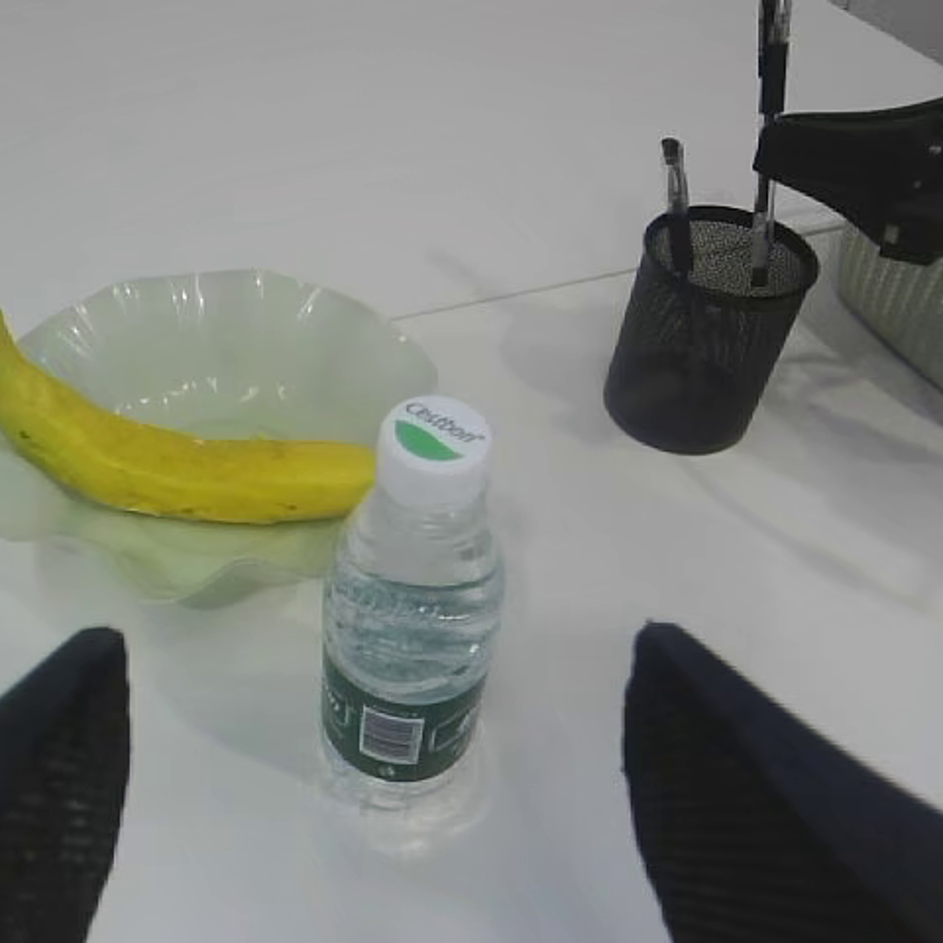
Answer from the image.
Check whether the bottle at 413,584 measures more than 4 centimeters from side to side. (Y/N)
Y
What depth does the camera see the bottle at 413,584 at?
Around 29.0 centimeters.
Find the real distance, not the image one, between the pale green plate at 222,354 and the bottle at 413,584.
Straight line: 27.4 centimeters.
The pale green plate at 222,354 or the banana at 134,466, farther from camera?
It would be the pale green plate.
